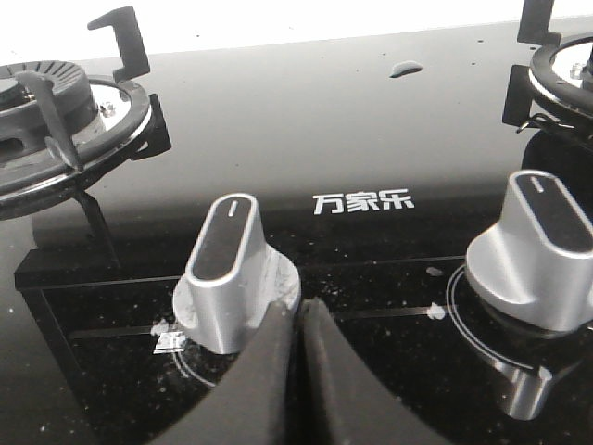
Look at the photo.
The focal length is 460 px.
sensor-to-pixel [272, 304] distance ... 0.100 metres
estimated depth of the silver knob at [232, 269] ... 0.135 metres
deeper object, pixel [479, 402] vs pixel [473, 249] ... Pixel [473, 249]
